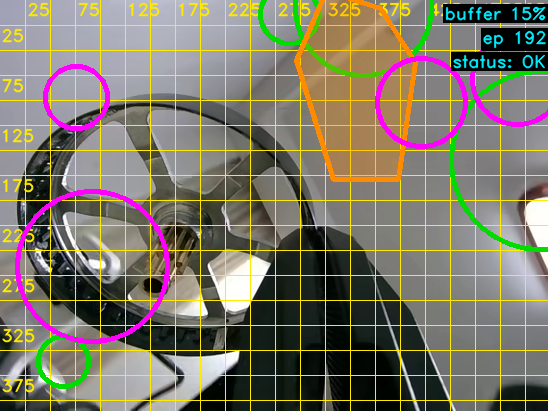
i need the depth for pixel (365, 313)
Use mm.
Approx. 63mm
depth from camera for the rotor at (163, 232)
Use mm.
Approx. 111mm
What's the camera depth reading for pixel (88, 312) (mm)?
Approx. 130mm
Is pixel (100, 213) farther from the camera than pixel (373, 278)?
Yes
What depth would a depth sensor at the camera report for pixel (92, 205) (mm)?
Approx. 121mm
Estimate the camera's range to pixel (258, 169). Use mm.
Approx. 101mm
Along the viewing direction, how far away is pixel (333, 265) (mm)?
Approx. 75mm
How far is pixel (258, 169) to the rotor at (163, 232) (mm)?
Approx. 38mm
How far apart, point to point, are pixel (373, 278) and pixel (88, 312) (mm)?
Approx. 114mm
